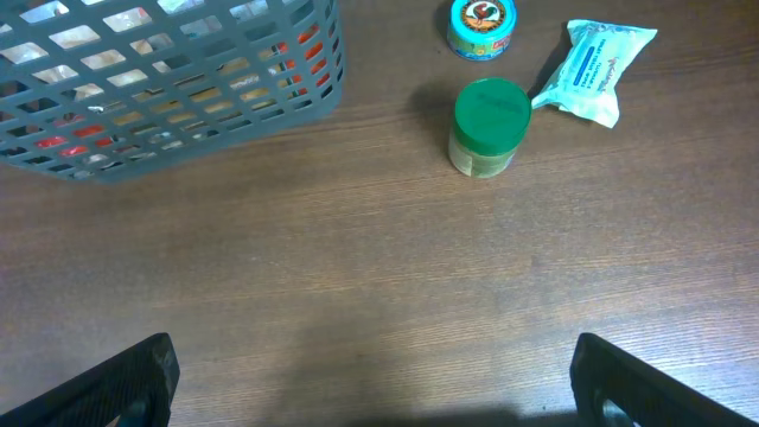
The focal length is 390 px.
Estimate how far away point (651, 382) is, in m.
0.069
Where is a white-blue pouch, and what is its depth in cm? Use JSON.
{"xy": [607, 43], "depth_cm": 39.6}
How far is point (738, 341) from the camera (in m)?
0.339
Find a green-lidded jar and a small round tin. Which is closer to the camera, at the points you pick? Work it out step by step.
Green-lidded jar: at (493, 108), depth ≈ 33.7 cm
Small round tin: at (483, 18), depth ≈ 42.5 cm
Depths: 33.7 < 42.5
Closer: green-lidded jar
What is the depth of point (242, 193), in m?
0.436
